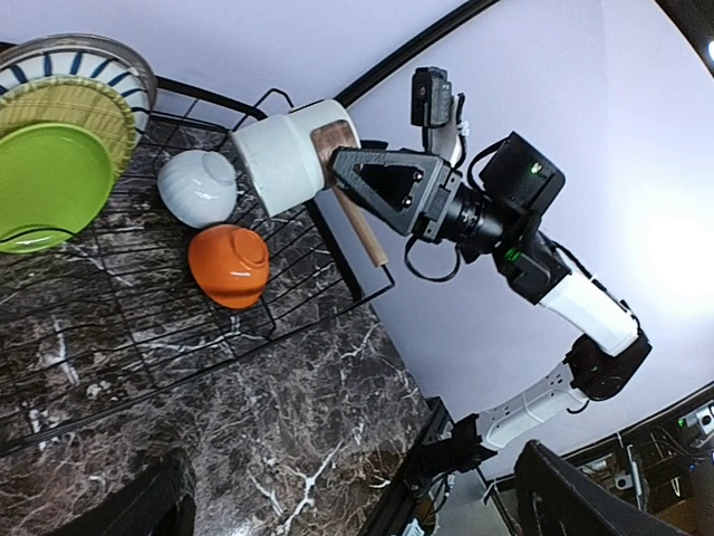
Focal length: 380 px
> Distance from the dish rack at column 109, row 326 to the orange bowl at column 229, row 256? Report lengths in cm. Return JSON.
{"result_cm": 16.2}
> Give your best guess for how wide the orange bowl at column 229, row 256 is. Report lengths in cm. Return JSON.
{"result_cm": 9.7}
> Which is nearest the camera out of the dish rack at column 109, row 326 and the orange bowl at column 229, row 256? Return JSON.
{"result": "dish rack"}
